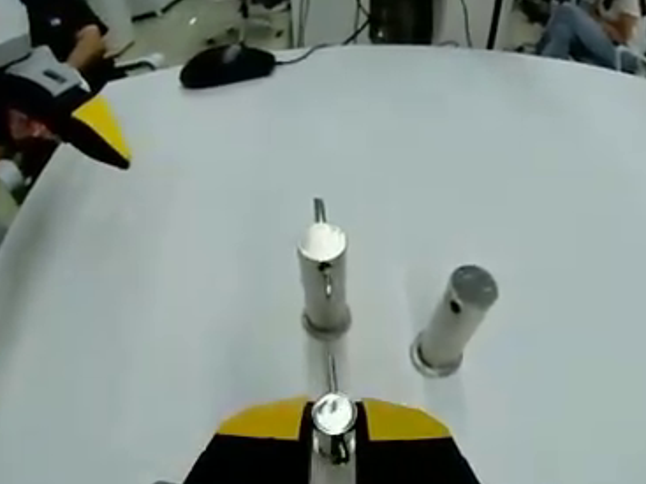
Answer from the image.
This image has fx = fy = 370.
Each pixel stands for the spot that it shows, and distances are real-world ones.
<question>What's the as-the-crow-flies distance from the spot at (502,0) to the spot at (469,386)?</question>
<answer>1.956 metres</answer>
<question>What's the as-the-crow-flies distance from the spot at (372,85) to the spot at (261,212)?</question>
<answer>0.209 metres</answer>
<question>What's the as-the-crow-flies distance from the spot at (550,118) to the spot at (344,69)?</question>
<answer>0.236 metres</answer>
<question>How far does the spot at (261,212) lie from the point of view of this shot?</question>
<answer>0.247 metres</answer>
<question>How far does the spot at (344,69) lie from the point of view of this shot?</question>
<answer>0.393 metres</answer>
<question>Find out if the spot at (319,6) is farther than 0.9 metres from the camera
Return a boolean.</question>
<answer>True</answer>
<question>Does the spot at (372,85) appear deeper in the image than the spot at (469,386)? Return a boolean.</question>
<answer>True</answer>
